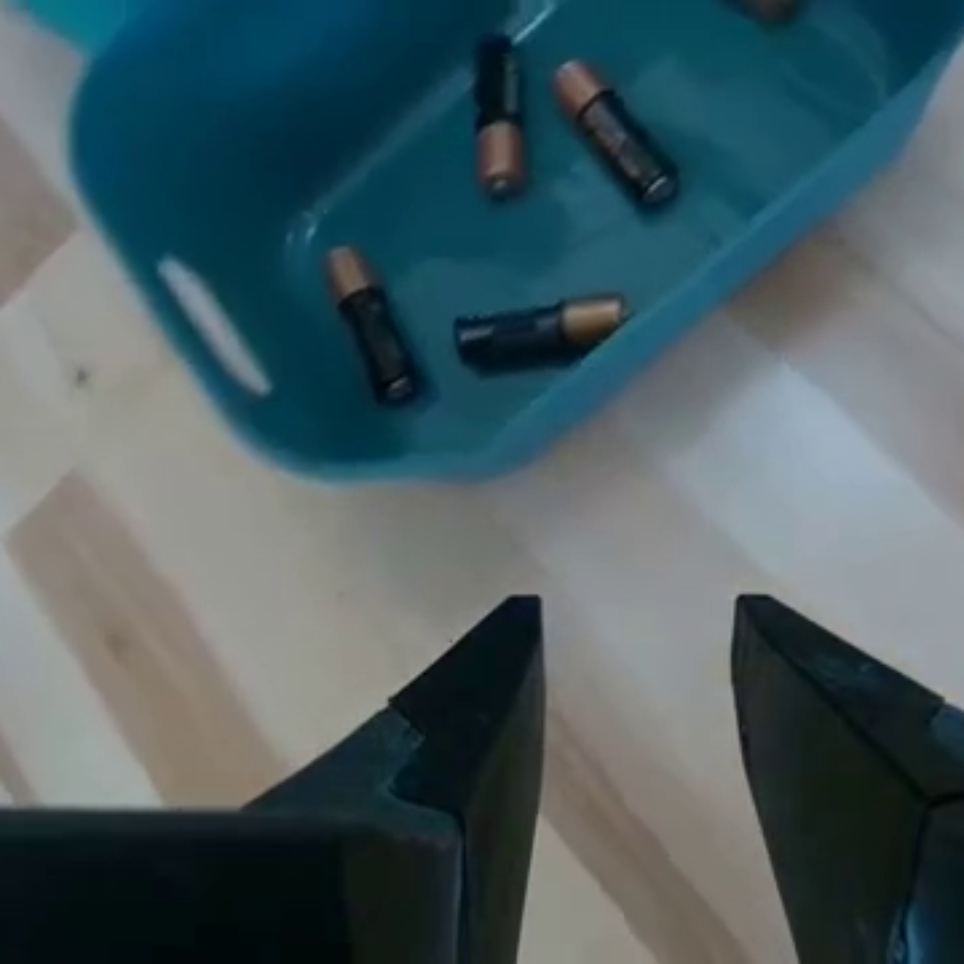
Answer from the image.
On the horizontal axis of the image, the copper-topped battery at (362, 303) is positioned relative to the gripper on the left.
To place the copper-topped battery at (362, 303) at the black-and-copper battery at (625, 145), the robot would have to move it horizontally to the right in the image.
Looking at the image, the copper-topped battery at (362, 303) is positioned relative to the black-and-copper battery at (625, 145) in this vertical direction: down.
